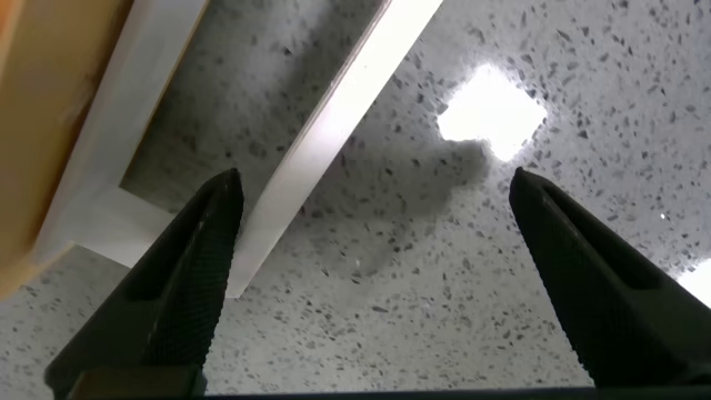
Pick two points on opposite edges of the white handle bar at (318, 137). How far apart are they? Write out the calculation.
Physical size ≈ 1.3 cm
Edges: (304, 128), (338, 151)
Size in pixels = √((338 - 304)² + (151 - 128)²) = 41 px
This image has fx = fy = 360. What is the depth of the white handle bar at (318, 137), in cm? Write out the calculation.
Distance = focal length · physical size / size in pixels = 360 · 1.3 / 41 = 11.4 cm
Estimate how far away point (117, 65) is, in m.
0.107
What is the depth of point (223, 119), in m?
0.134
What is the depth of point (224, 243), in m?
0.102
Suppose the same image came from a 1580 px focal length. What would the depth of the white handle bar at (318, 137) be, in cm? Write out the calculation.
Distance = focal length · physical size / size in pixels = 1580 · 1.3 / 41 = 50.1 cm
